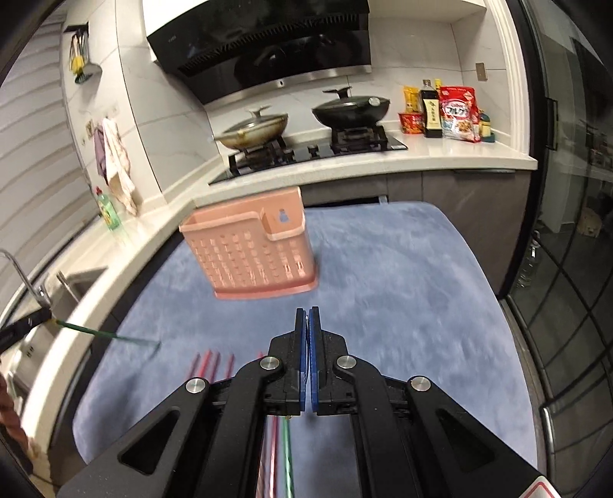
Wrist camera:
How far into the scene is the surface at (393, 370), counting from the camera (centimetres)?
around 23.9 cm
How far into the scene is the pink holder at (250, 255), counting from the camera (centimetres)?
around 33.5 cm
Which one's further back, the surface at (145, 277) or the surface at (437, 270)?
the surface at (145, 277)
